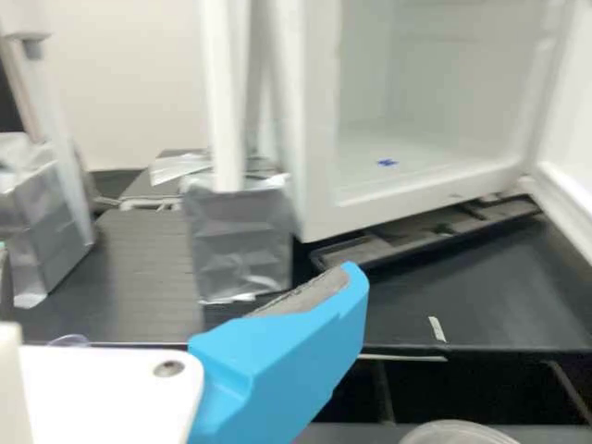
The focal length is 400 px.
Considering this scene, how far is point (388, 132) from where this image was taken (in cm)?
65.5

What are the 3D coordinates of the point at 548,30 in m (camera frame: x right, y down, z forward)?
(0.272, -0.210, 0.445)

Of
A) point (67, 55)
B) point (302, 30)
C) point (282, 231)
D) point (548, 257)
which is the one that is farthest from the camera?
point (67, 55)

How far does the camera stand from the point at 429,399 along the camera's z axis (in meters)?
0.36

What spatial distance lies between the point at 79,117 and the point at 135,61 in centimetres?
24.0

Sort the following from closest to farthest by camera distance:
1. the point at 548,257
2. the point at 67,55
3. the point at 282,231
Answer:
the point at 282,231
the point at 548,257
the point at 67,55

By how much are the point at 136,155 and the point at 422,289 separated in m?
1.03

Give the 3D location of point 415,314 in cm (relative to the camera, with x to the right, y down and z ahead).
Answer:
(11.0, 8.9, 38.4)

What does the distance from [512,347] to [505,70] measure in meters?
0.33

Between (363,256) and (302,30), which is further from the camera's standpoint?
(363,256)

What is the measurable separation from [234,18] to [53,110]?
0.20 meters

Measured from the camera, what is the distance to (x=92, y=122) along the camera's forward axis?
1.17 m

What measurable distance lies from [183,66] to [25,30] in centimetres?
82.6

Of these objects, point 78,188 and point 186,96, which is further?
point 186,96

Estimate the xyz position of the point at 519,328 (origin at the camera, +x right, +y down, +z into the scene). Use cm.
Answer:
(19.6, 9.6, 36.4)

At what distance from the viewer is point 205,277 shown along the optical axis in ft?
1.26

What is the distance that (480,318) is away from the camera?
378mm

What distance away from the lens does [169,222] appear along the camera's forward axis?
56.6 cm

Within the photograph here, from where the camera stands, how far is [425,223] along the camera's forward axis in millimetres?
482

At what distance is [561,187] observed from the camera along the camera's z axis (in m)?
0.46

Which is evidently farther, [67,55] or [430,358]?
[67,55]

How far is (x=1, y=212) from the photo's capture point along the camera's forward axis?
37.1cm

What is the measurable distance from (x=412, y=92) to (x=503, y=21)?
0.17 meters
